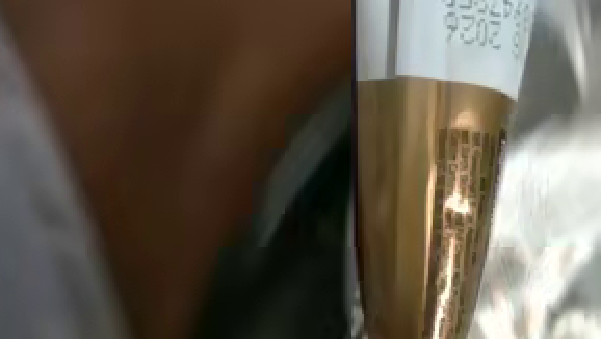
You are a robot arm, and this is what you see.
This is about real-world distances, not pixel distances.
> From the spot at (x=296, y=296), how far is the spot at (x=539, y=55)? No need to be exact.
4 inches
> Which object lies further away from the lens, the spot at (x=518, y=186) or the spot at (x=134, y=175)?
The spot at (x=134, y=175)
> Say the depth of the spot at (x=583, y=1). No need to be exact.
7 inches
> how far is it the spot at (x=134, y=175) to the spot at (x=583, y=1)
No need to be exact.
6 inches
